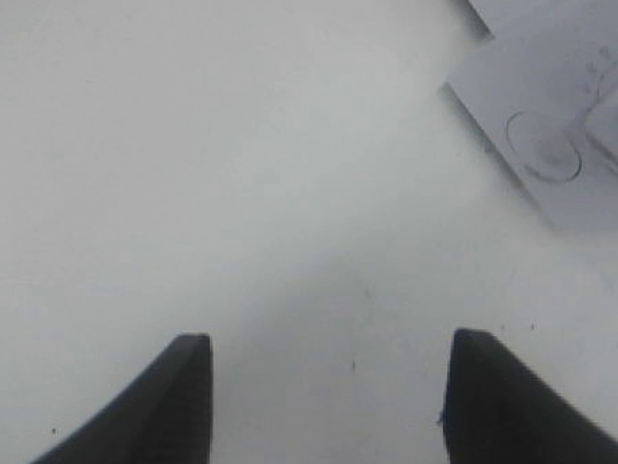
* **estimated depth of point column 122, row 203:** 28.0 centimetres
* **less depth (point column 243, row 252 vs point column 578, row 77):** point column 578, row 77
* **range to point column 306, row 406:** 29.9 centimetres
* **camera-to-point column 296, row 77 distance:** 30.5 centimetres
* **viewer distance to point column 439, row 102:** 32.7 centimetres
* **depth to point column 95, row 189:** 27.7 centimetres
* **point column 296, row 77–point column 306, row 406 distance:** 14.3 centimetres
